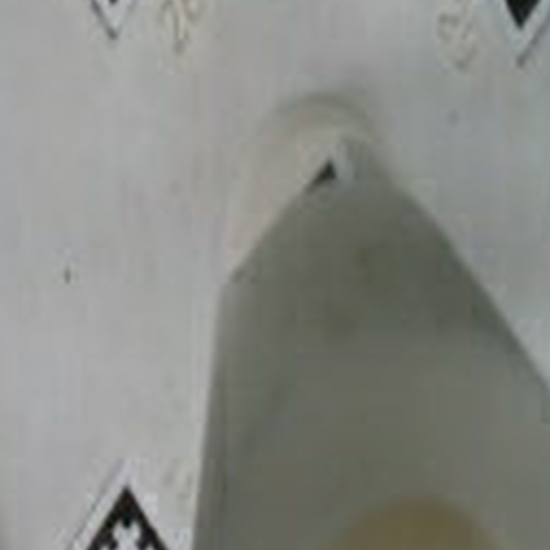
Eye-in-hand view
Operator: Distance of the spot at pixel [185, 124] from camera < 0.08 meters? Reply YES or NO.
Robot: NO
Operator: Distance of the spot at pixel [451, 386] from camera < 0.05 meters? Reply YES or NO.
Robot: NO
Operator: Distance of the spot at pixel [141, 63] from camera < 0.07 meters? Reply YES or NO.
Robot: NO
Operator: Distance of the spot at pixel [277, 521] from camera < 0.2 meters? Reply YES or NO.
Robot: YES
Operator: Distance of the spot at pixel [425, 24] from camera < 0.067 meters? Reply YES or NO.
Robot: NO
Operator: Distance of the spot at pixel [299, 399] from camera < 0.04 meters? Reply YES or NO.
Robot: NO
